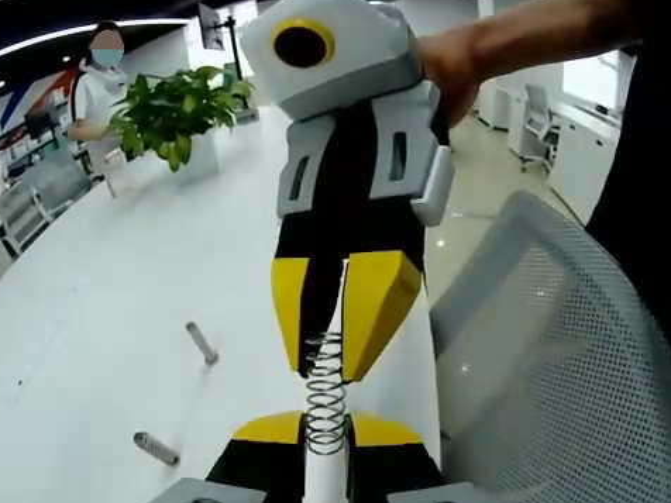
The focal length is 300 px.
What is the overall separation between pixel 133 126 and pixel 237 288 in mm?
533

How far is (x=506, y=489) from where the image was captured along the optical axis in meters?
0.17

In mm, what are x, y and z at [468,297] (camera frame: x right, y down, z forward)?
(136, 45, 280)

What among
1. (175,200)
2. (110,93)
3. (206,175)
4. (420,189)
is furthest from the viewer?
(110,93)

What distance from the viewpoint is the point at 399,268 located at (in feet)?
0.31

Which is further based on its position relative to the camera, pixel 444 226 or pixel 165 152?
pixel 444 226

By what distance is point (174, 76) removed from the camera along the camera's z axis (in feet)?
1.80

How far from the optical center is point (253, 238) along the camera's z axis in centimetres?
46.2

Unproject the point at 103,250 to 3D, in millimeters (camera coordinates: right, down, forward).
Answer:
(-497, -15, 499)

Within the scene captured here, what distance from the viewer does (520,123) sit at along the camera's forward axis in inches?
100.97

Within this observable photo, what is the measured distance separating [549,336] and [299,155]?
0.24m

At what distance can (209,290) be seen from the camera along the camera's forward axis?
373mm

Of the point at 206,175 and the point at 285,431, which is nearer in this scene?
the point at 285,431

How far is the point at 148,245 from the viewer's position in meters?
0.49

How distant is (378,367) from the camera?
26.7 cm

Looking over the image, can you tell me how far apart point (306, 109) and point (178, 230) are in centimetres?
47.2

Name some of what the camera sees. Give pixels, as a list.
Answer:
- spring (326, 393)

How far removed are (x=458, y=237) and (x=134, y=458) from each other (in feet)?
6.14
